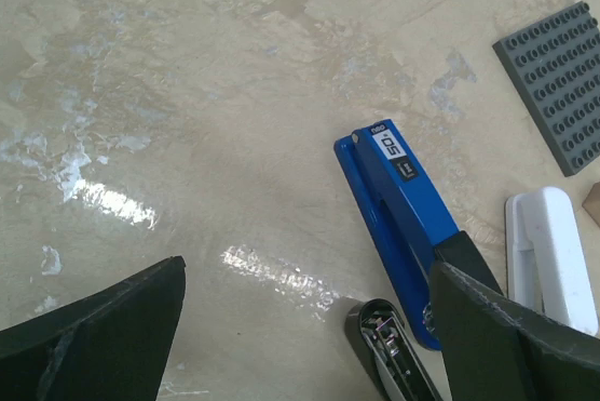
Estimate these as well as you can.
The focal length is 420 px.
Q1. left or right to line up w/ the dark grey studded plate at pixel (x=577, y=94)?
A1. right

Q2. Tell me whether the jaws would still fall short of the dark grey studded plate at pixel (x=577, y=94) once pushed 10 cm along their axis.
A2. yes

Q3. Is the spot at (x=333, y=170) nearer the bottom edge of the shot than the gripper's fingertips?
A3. no

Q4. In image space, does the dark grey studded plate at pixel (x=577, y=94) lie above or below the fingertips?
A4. above

